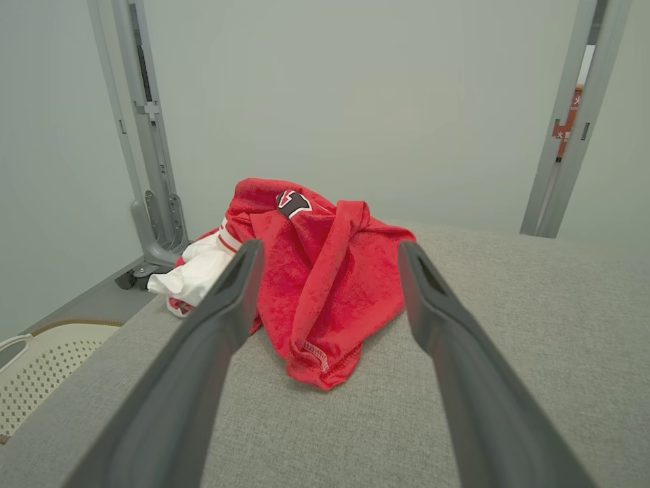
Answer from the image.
- From this vantage point, how far off is the spot at (188, 22) in inches?
= 30
- From this vantage point, how far off is the spot at (504, 123) in inches?
= 27
- From this vantage point, how far off is the spot at (93, 337) in inches?
= 26
- From this vantage point, how far off is the spot at (267, 457) in inches?
= 9
